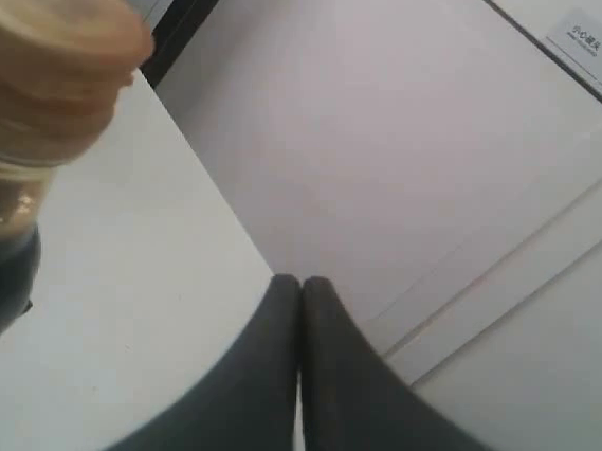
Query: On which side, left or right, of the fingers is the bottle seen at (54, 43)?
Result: Left.
